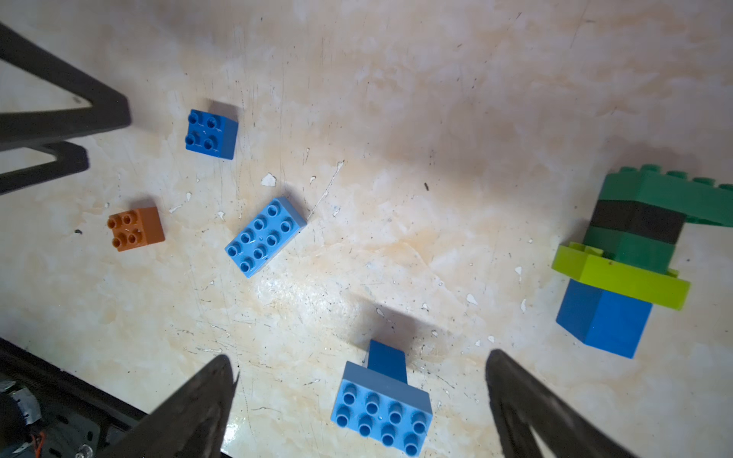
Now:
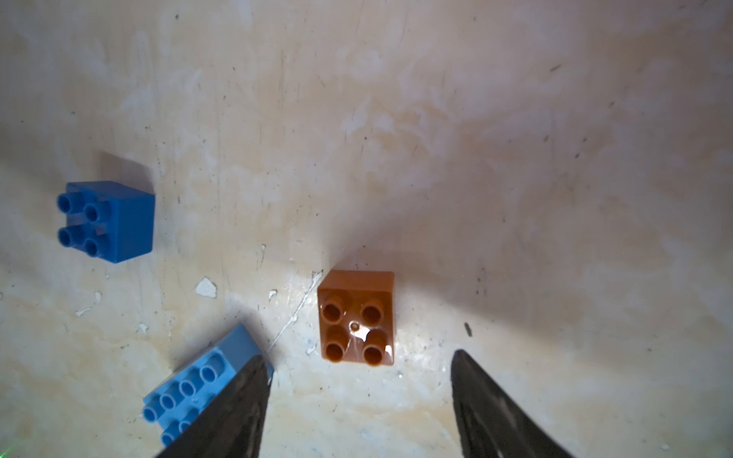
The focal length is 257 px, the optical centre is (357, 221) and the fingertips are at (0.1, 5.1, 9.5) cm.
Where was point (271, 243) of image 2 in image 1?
[313, 146]
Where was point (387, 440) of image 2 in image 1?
[383, 266]
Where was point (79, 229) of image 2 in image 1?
[198, 137]
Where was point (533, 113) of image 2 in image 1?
[451, 67]
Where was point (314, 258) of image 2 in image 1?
[339, 154]
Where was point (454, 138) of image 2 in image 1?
[414, 81]
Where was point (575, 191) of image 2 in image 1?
[473, 105]
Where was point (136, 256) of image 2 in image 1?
[226, 158]
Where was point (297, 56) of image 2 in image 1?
[331, 40]
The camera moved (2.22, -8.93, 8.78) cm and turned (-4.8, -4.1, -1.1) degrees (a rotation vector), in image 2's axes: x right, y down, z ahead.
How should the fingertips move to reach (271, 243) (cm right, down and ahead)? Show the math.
Match in image 1: (313, 146)
Lens distortion: small, but non-square pixels can throw off triangulation
Depth by eye ~ 13.0 cm
Right of the camera = (x - centre x) * depth / focal length = (271 - 357) * 13.0 / 257 = -4.4 cm
Down from the camera = (y - centre y) * depth / focal length = (243 - 221) * 13.0 / 257 = 1.1 cm
From the fingertips = (right, down, depth) - fingertips = (-4.4, 1.1, 13.0) - (0.1, 5.1, 9.5) = (-4.5, -4.0, 3.5) cm
Is that point where the fingertips would close? no
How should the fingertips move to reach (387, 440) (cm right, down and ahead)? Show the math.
Match in image 1: (383, 266)
Lens distortion: small
Corrected for the turn = (383, 266) rotated by (4.8, 4.1, 1.1) degrees = (401, 245)
Parallax in y = 245 - 440 = -195 px
Pixels from centre = 245 - 221 = 24 px
Depth = (focal length * move down - pixels from centre * move ahead) / parallax = (257 * (-8.93) - 24 * 8.78) / (-195) = (-2295.01 - 210.72) / (-195) = -2505.73 / (-195) = 12.8 cm
Right of the camera ~ 1.5 cm
Down from the camera ~ 10.2 cm
From the fingertips = (right, down, depth) - fingertips = (1.5, 10.2, 12.8) - (0.1, 5.1, 9.5) = (1.4, 5.1, 3.3) cm
Is that point where the fingertips would close? no
